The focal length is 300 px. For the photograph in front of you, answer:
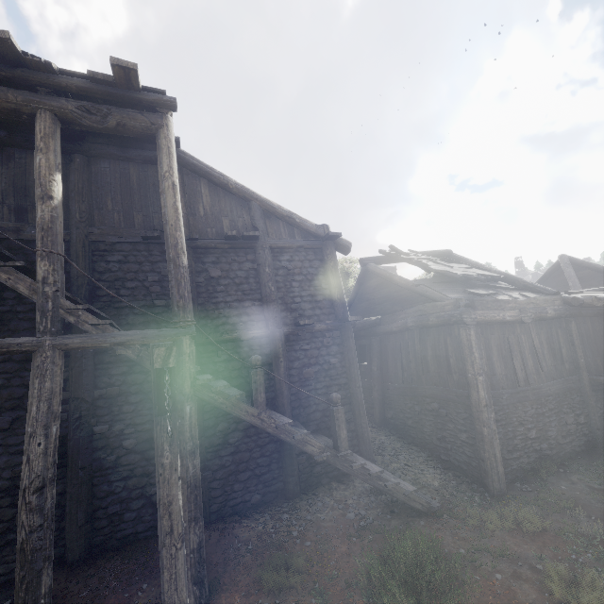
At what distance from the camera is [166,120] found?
7148 mm

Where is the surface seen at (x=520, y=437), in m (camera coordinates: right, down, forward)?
(6.59, 4.08, 9.11)

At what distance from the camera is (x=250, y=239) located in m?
9.51

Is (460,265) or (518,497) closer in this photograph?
(518,497)

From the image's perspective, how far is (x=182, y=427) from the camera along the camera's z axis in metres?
5.97

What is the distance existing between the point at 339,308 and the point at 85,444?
7678 mm

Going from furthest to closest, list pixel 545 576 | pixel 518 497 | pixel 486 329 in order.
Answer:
pixel 486 329, pixel 518 497, pixel 545 576

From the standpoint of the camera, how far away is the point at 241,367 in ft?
28.8

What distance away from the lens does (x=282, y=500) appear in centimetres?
845

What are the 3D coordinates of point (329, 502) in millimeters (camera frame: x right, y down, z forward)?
(763, 5494, 8273)

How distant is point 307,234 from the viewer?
10.5 metres

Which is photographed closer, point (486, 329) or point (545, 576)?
point (545, 576)

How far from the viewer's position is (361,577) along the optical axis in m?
5.95

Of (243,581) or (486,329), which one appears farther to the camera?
(486,329)

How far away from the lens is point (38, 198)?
588cm

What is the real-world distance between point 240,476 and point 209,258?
20.4 feet

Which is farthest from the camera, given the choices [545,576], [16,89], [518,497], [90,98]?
[518,497]

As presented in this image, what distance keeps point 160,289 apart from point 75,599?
6641mm

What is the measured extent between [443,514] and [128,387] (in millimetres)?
8495

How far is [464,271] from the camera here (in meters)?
11.7

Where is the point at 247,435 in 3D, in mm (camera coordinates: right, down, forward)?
(-1518, 3734, 8445)

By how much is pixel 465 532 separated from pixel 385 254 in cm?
1001

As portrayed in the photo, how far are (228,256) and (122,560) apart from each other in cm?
780
